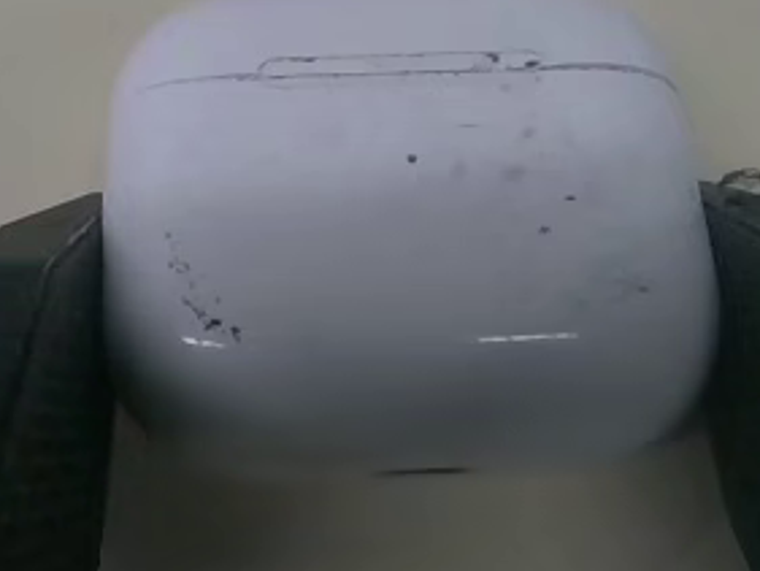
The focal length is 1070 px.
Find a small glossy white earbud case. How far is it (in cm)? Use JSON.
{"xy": [407, 244], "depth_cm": 7.9}
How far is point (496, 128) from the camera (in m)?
0.083
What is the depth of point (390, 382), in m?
0.078
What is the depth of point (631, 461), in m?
0.096
